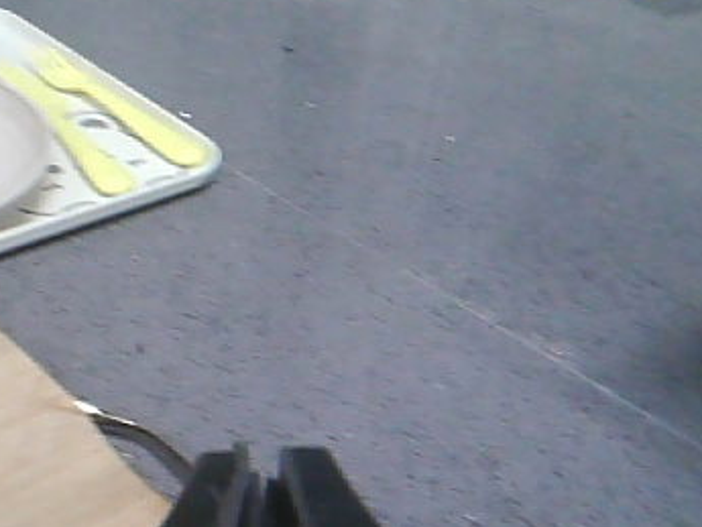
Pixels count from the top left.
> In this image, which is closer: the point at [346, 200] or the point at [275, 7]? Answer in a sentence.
Pretty sure it's the point at [346, 200].
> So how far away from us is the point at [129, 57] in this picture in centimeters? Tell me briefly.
70.1 centimeters.
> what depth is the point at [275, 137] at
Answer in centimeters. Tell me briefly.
Approximately 63.8 centimeters.
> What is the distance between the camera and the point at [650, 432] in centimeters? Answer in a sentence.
It's roughly 45.7 centimeters from the lens.
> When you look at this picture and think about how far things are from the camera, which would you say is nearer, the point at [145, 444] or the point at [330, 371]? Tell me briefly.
Should be the point at [145, 444].
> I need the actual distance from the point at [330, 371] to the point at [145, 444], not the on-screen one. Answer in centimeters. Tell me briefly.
Around 9.8 centimeters, point to point.
